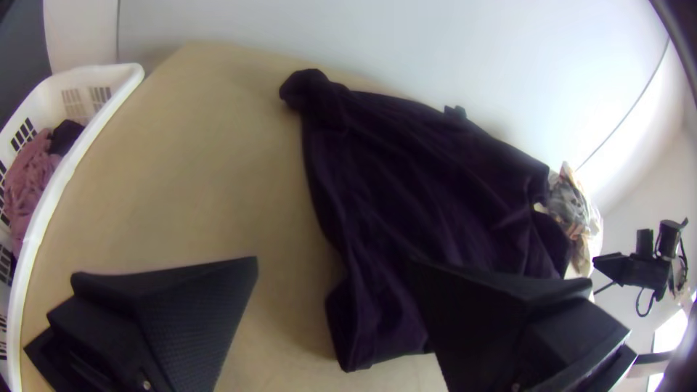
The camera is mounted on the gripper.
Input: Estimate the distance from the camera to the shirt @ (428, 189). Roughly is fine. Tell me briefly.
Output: Close to 0.31 m.
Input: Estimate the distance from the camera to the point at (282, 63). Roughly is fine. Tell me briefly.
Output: Close to 0.43 m.
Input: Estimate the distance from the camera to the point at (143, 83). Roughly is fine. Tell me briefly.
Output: Close to 0.29 m.
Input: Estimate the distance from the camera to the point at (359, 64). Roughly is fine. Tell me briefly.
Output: Close to 0.57 m.
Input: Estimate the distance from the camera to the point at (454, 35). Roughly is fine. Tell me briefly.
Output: Close to 0.47 m.
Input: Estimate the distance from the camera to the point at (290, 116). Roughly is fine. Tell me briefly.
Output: Close to 0.34 m.
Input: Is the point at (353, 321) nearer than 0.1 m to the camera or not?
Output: No.
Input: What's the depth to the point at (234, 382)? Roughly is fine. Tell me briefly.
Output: It's roughly 0.15 m from the lens.
